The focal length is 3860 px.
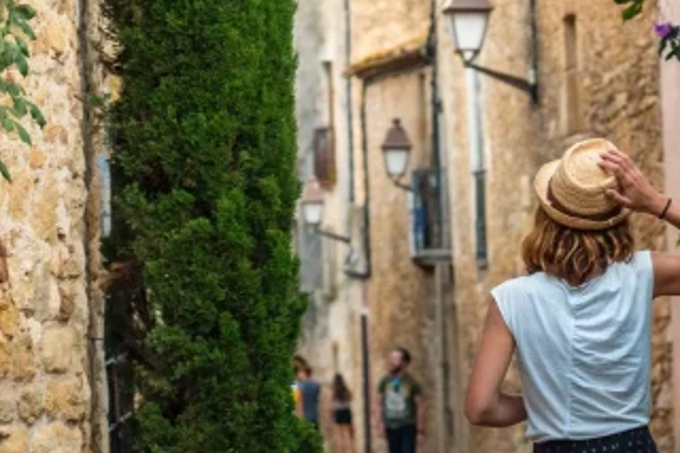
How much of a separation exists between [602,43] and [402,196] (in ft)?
58.4

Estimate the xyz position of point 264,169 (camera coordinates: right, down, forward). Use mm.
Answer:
(-233, -177, 11962)

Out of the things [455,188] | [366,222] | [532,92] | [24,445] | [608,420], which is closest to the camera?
[608,420]

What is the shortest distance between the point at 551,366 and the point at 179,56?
3777mm

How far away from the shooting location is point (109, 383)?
13742 millimetres

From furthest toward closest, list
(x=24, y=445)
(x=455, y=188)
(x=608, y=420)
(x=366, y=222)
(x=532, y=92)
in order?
(x=366, y=222), (x=455, y=188), (x=532, y=92), (x=24, y=445), (x=608, y=420)

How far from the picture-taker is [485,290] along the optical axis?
40103mm

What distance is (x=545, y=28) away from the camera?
117ft

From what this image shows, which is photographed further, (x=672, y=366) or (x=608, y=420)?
(x=672, y=366)

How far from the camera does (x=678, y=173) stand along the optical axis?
89.2 ft

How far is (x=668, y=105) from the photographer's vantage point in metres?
27.9

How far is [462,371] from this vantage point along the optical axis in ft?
146

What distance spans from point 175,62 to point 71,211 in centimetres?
56

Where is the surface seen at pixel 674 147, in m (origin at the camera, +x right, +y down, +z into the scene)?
(2.38, -0.56, 27.46)

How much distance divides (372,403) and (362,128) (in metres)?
4.03

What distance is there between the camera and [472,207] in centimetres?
4118

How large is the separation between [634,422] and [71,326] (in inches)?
149

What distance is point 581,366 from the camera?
324 inches

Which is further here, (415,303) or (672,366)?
(415,303)

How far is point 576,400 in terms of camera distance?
824 centimetres

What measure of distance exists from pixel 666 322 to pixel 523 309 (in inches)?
801

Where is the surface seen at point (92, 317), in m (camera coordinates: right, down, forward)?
(-0.78, 0.29, 12.26)

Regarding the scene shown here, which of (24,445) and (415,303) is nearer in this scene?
(24,445)
